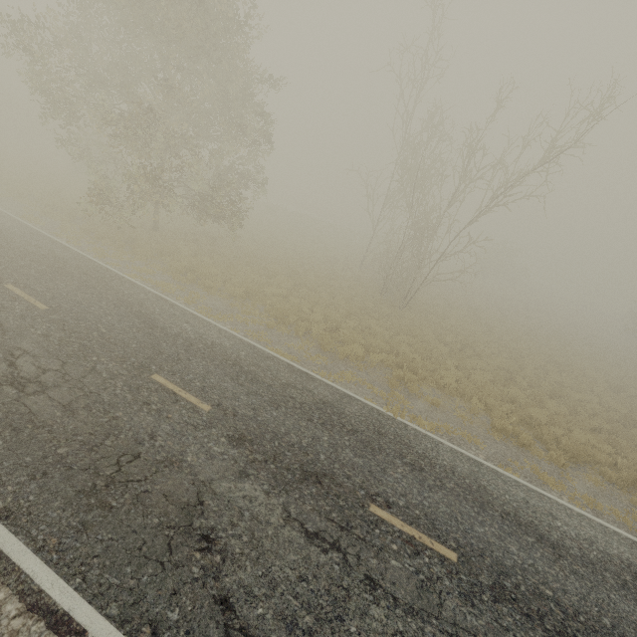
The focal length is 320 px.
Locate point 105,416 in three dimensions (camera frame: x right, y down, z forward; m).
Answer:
(-4.31, 1.98, 6.43)

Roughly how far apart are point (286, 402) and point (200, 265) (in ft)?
33.9

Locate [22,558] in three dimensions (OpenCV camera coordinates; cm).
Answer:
(-392, 318, 421)

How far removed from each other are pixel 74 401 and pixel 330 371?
700 cm

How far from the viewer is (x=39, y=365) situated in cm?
707

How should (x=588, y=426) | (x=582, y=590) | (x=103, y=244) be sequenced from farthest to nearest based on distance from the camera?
(x=103, y=244) → (x=588, y=426) → (x=582, y=590)

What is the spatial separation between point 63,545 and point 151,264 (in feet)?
41.6

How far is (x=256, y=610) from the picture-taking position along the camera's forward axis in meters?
4.43

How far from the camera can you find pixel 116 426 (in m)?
6.31

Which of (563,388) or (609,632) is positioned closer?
(609,632)

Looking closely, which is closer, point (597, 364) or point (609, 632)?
point (609, 632)

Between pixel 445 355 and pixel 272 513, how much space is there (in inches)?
487

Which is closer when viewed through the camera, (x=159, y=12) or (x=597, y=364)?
(x=159, y=12)

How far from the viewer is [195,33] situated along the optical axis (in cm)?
1402

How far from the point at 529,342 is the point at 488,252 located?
27150mm

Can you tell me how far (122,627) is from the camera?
3.93 meters

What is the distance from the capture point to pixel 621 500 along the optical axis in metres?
9.70

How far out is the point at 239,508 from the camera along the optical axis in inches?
220

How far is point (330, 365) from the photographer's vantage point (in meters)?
11.6

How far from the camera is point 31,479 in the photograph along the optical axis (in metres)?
5.06

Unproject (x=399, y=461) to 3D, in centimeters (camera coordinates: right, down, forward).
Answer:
(201, 353, 788)

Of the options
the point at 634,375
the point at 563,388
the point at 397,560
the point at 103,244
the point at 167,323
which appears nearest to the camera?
the point at 397,560

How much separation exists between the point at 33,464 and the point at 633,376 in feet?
104
